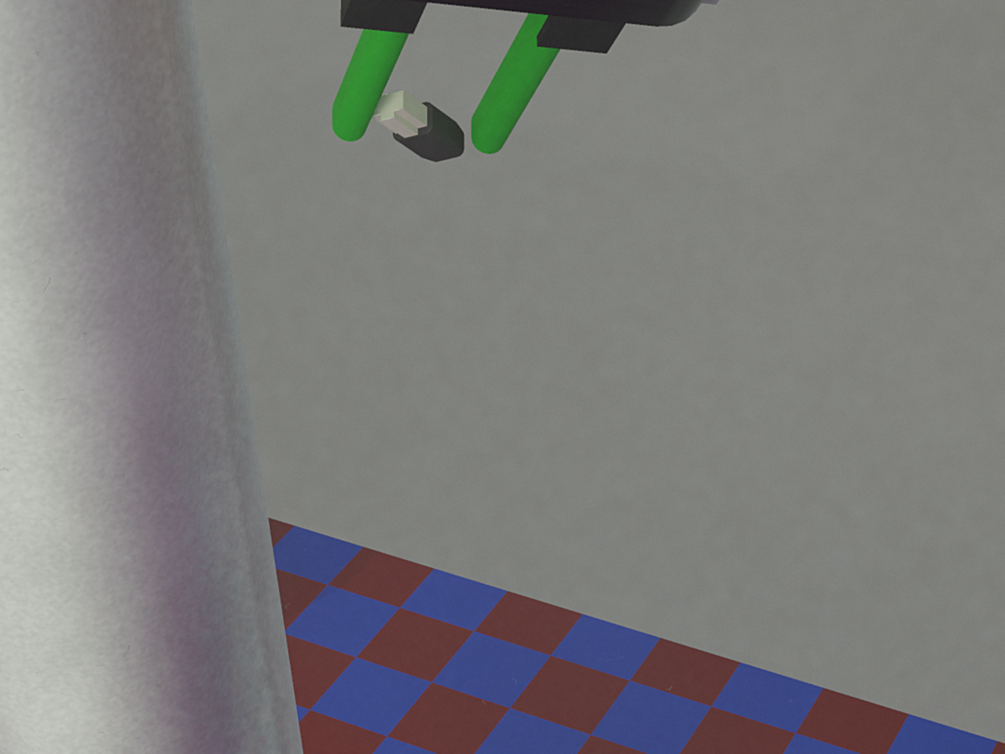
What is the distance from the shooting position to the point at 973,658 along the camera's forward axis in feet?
6.21

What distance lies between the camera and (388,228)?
8.340ft

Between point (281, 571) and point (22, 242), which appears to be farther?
point (281, 571)

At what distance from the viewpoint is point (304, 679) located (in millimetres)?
818

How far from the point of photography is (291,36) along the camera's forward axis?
2.98m

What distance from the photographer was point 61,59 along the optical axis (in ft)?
0.73

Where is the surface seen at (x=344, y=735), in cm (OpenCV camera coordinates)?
(-5.5, 12.6, 79.3)

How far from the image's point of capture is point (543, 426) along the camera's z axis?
2.20 meters

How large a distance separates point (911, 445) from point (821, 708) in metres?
1.39

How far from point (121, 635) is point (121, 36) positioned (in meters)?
0.08

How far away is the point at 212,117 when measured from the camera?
2.79 meters

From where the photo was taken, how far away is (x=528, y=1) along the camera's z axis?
594mm

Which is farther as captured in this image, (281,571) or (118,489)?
(281,571)

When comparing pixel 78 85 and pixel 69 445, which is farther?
pixel 69 445

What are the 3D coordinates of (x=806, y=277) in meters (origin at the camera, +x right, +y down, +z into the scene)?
(0.325, -0.106, 2.422)

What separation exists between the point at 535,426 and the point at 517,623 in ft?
4.47

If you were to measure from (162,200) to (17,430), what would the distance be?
0.03 meters
